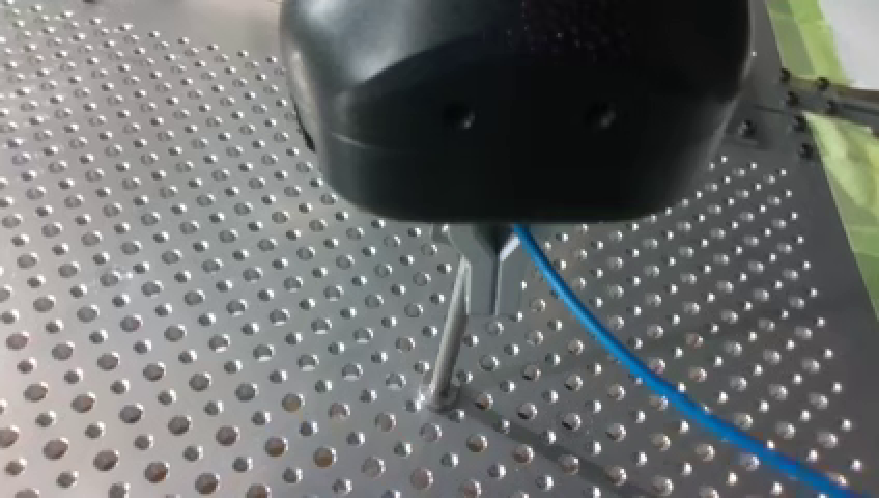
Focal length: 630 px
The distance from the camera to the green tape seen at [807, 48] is 51cm.
